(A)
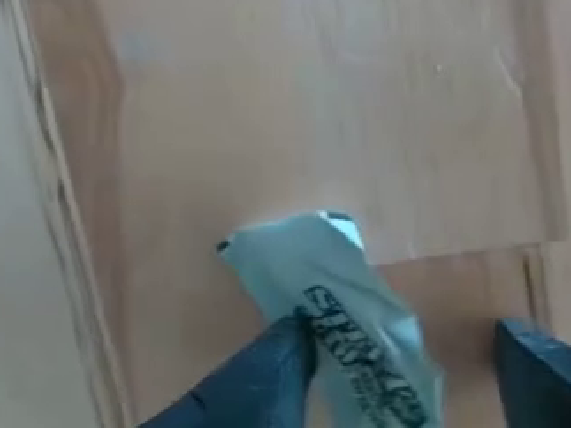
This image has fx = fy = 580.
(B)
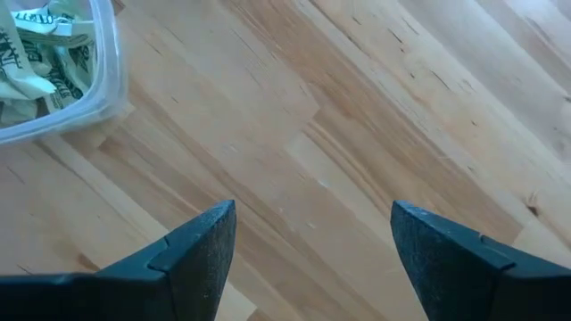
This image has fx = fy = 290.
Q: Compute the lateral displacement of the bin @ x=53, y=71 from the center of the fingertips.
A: 0.149 m to the left
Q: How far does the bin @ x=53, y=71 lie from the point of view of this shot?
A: around 0.168 m
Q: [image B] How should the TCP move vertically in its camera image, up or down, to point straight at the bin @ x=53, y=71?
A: up
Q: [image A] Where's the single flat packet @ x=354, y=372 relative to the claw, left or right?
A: left
